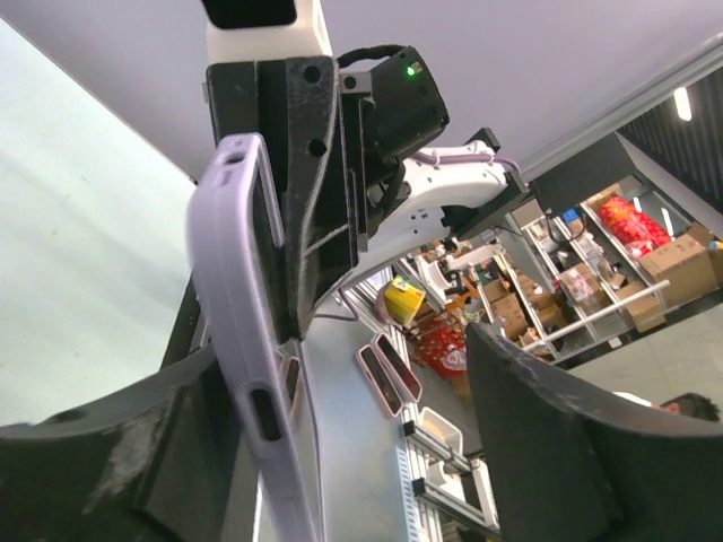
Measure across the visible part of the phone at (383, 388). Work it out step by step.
Real size ≈ 15.5 cm
Endpoints: (362, 348), (398, 414)
Size in pixels = sqrt((398 - 362)^2 + (414 - 348)^2) = 75 px
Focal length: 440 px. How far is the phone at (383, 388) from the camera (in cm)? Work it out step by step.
Distance from the camera = focal length * real size / size in pixels = 440 * 15.5 / 75 = 90.9 cm
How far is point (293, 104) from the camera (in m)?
0.170
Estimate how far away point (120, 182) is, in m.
0.600
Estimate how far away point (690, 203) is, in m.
4.581
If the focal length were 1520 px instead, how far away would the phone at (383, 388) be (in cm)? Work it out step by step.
Distance from the camera = focal length * real size / size in pixels = 1520 * 15.5 / 75 = 314.1 cm
